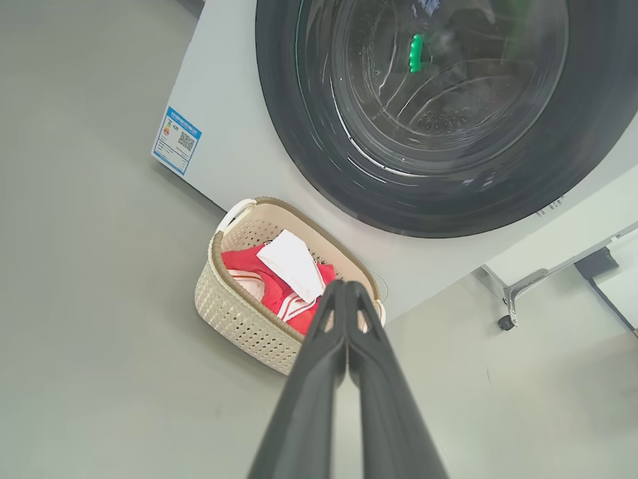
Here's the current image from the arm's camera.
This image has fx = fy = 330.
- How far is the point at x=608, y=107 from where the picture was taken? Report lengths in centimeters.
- 36.3 centimeters
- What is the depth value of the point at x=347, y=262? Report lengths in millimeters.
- 617 millimeters
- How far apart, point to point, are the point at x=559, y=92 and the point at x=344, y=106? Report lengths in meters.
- 0.286 meters
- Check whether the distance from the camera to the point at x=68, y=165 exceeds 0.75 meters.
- no
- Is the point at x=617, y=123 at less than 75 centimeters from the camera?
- yes
